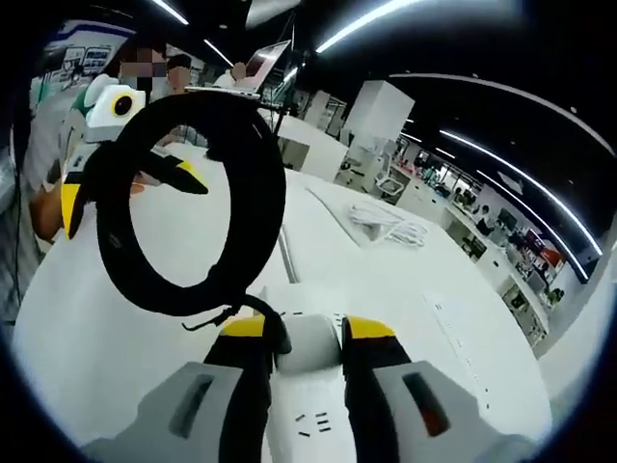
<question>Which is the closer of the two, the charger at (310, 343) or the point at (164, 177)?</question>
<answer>The charger at (310, 343) is nearer the lens.</answer>
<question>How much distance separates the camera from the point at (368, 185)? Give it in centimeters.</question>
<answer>I'd estimate 354.5 centimeters.</answer>
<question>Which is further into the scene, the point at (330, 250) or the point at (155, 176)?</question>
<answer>the point at (330, 250)</answer>
